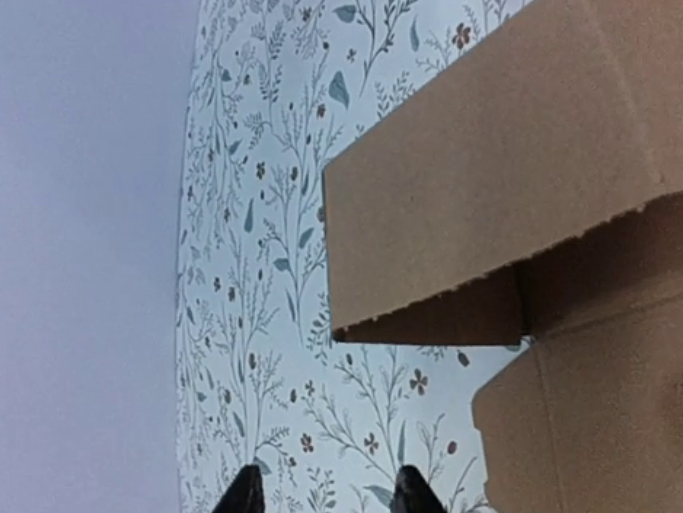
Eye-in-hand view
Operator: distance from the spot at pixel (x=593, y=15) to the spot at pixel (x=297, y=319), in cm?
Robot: 31.8 centimetres.
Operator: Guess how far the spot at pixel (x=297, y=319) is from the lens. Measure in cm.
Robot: 37.7 centimetres.
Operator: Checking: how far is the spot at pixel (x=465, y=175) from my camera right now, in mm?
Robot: 114 millimetres.
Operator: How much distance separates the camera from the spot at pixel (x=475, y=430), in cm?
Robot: 23.8 centimetres.
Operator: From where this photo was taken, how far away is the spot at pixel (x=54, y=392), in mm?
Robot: 532 millimetres.
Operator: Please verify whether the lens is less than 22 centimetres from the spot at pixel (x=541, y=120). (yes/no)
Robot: Yes.
